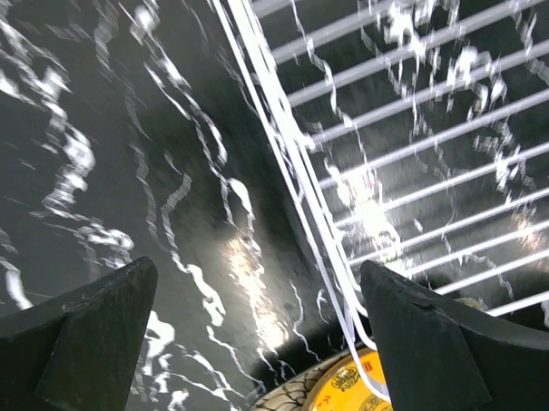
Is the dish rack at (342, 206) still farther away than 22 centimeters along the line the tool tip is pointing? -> no
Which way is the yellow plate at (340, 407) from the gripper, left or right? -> My answer: right.
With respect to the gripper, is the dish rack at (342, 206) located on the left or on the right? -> Confirmed: right.
